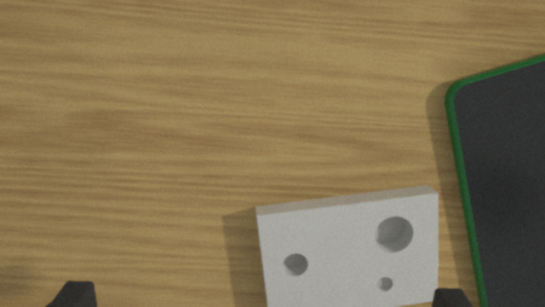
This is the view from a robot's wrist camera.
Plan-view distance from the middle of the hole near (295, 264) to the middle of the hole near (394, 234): 2 in
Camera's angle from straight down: 15°
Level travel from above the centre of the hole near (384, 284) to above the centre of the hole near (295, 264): 2 in
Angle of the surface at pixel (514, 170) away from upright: 90°
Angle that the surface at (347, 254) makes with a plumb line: 90°
